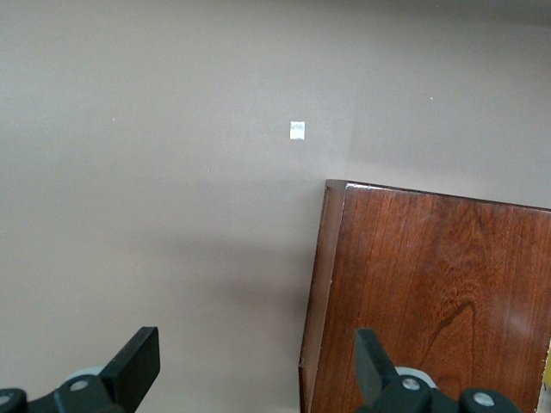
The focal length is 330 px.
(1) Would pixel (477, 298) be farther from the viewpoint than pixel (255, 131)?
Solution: No
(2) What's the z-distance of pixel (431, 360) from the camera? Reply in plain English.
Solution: The z-distance from the camera to pixel (431, 360) is 0.374m.
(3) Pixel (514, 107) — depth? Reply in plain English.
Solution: Pixel (514, 107) lies at roughly 0.547m from the camera.
